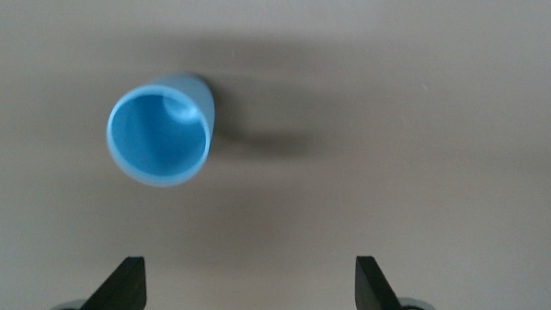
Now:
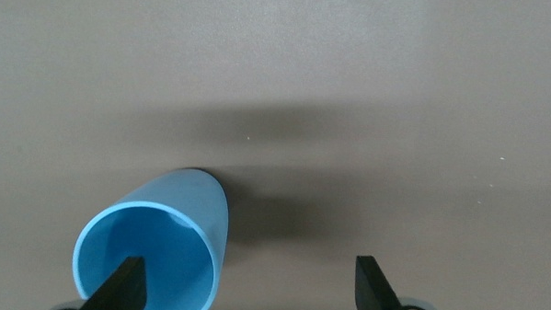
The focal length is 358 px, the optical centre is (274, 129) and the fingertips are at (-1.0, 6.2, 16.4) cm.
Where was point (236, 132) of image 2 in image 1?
[224, 50]
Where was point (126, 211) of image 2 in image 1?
[145, 97]
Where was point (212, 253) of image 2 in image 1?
[207, 132]
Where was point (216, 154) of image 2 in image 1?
[207, 64]
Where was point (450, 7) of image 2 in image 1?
out of view
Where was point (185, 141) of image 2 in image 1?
[182, 51]
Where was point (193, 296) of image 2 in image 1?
[190, 157]
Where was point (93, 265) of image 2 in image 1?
[119, 132]
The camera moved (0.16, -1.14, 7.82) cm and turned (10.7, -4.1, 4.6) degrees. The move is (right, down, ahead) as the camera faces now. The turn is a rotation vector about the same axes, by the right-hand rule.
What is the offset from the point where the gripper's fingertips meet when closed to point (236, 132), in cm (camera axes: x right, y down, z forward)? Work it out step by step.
In image 1: (224, 50)
Lens distortion: small, but the point shifts too little to triangulate reliably
Depth ≈ 27.4 cm
Right of the camera = (x - centre x) × depth / focal length = (236 - 274) × 27.4 / 358 = -2.9 cm
Down from the camera = (y - centre y) × depth / focal length = (132 - 129) × 27.4 / 358 = 0.2 cm
From the fingertips = (right, down, depth) - fingertips = (-2.9, 0.2, 27.4) - (-1.0, 6.2, 16.4) = (-1.9, -6.0, 11.0) cm
Is that point where the fingertips would close? no
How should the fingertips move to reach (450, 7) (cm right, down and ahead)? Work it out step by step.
In image 1: out of view, so can't triangulate
Depth ≈ 25.2 cm
Right of the camera = (x - centre x) × depth / focal length = (450 - 274) × 25.2 / 358 = 12.4 cm
Down from the camera = (y - centre y) × depth / focal length = (7 - 129) × 25.2 / 358 = -8.6 cm
From the fingertips = (right, down, depth) - fingertips = (12.4, -8.6, 25.2) - (-1.0, 6.2, 16.4) = (13.4, -14.8, 8.8) cm
Is that point where the fingertips would close? no
